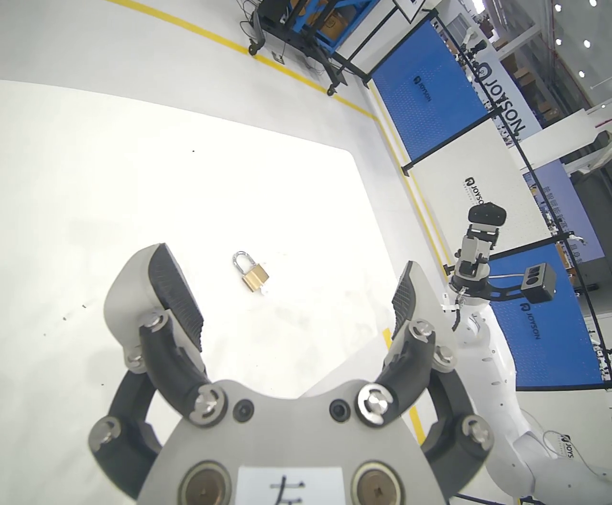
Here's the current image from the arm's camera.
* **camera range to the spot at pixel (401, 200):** 9 feet
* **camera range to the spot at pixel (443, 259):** 9 feet
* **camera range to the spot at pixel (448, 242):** 9 feet
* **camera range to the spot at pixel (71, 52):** 3 feet
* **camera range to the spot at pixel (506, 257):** 8 feet
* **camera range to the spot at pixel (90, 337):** 1 foot
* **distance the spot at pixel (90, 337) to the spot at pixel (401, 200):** 10 feet
